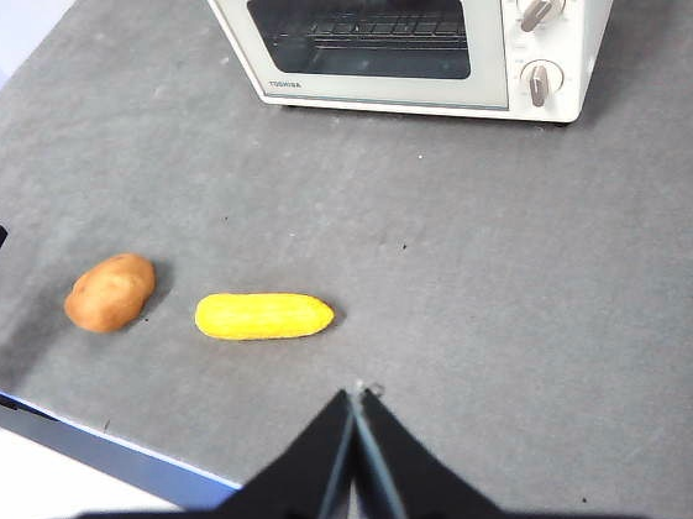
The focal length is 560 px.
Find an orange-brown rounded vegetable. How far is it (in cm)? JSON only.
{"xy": [109, 295], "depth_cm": 55.0}
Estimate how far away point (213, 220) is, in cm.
63.1
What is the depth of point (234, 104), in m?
0.726
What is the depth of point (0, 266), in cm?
69.1
